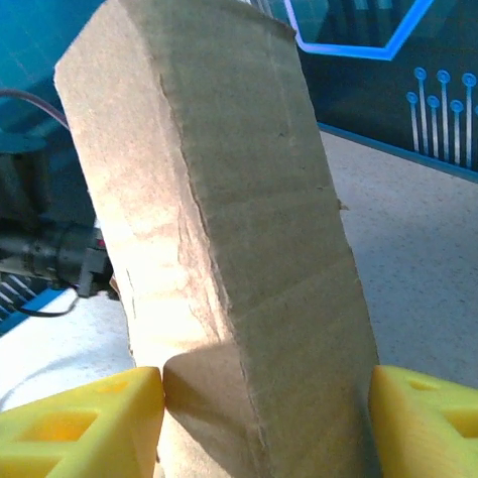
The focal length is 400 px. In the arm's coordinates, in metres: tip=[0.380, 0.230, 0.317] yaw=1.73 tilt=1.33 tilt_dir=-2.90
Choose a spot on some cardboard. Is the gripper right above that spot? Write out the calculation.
Cardboard: at (183, 90)
Going straight down, the gripper lands at: (265, 386)
Gap right in the picture ≈ 0.003 m
Gap up in the picture ≈ 0.032 m
Picture right, in the arm's axes = (cos(yaw), sin(yaw)) = (cos(1.73), sin(1.73)) = (-0.159, 0.987)
Picture up, in the arm's axes = (-sin(yaw), cos(yaw)) = (-0.987, -0.159)
Move = gap right × picture right + gap up × picture up = 0.003 × (-0.159, 0.987) + 0.032 × (-0.987, -0.159) = (-0.032, -0.002) m
New position = tip + move = (0.380, 0.230) + (-0.032, -0.002) = (0.348, 0.228) m
Distance to move = √((-0.032)² + (-0.002)²) = 0.032 m
Lined up (within 0.02 m)? 0.032 ≥ 0.02, so no
